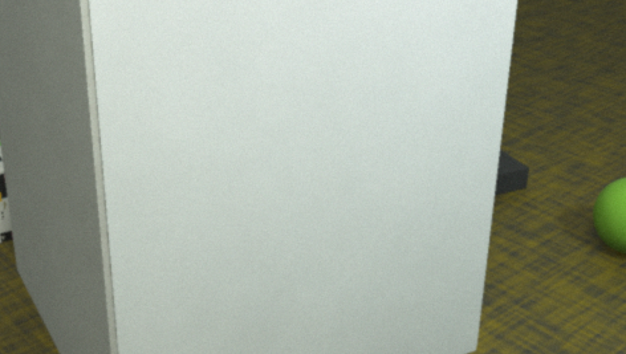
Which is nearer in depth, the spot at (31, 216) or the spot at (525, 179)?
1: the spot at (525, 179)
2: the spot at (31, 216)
2
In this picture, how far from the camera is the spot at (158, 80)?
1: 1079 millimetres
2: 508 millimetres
2
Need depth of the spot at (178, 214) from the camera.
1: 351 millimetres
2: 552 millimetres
2
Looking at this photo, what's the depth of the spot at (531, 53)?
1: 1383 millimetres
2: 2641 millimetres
1
